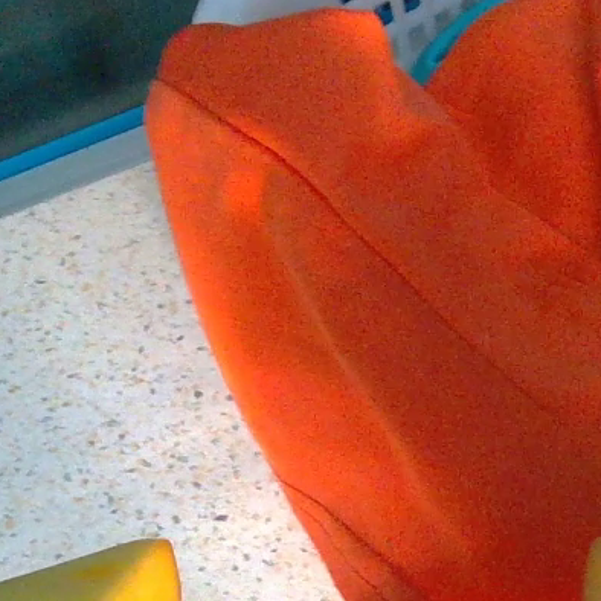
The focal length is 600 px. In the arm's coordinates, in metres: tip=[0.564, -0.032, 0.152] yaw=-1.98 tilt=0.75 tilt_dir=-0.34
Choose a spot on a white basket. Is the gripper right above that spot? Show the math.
White basket: pixel (418, 6)
Where the gripper would land: (392, 555)
Error right in the picture ≈ 0.010 m
Error up in the picture ≈ 0.165 m
Picture right, in the arm's axes = (cos(yaw), sin(yaw)) = (cos(-1.98), sin(-1.98)) = (-0.398, -0.917)
Picture up, in the arm's axes = (-sin(yaw), cos(yaw)) = (0.917, -0.398)
Move = error right × picture right + error up × picture up = 0.010 × (-0.398, -0.917) + 0.165 × (0.917, -0.398) = (0.147, -0.075) m
Goal = tip + move = (0.564, -0.032) + (0.147, -0.075) = (0.711, -0.107) m
Length of the move = √(0.147² + (-0.075)²) = 0.165 m
Lined up (within 0.02 m)? 0.165 ≥ 0.02, so no
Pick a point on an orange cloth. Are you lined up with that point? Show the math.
Orange cloth: pixel (527, 307)
Where the gripper would land: (392, 555)
Error right in the picture ≈ 0.034 m
Error up in the picture ≈ 0.056 m
Picture right, in the arm's axes = (cos(yaw), sin(yaw)) = (cos(-1.98), sin(-1.98)) = (-0.398, -0.917)
Picture up, in the arm's axes = (-sin(yaw), cos(yaw)) = (0.917, -0.398)
Move = error right × picture right + error up × picture up = 0.034 × (-0.398, -0.917) + 0.056 × (0.917, -0.398) = (0.038, -0.053) m
Goal = tip + move = (0.564, -0.032) + (0.038, -0.053) = (0.602, -0.085) m
Length of the move = √(0.038² + (-0.053)²) = 0.065 m
Lined up (within 0.02 m)? 0.065 ≥ 0.02, so no
